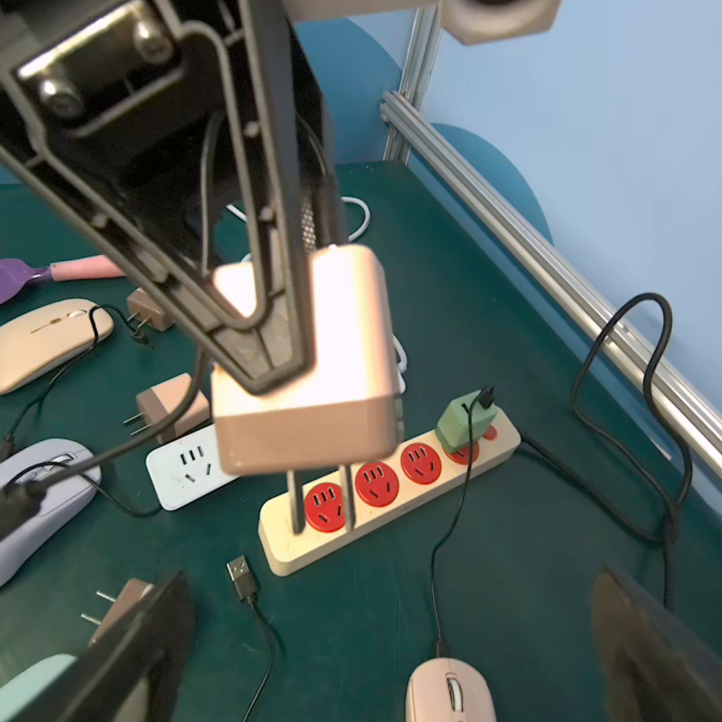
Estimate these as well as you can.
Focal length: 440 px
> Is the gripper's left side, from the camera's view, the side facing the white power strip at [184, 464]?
Yes
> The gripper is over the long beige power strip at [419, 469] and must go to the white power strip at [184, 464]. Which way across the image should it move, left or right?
Left
